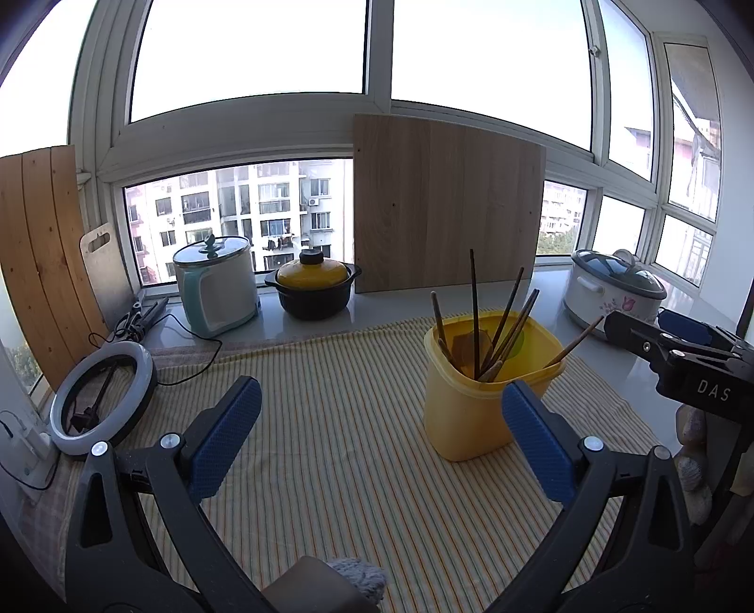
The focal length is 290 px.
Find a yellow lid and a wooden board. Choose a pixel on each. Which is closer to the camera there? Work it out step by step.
Yellow lid: at (315, 271), depth ≈ 54.6 cm
Wooden board: at (438, 190), depth ≈ 62.8 cm
Compare the depths: 54.6 < 62.8
Closer to the camera: yellow lid
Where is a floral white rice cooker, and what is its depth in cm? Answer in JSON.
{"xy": [603, 284], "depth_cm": 46.1}
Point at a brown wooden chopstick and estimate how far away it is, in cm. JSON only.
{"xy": [571, 345], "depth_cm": 22.8}
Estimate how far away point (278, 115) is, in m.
0.50
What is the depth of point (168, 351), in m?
0.43
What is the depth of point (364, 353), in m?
0.47
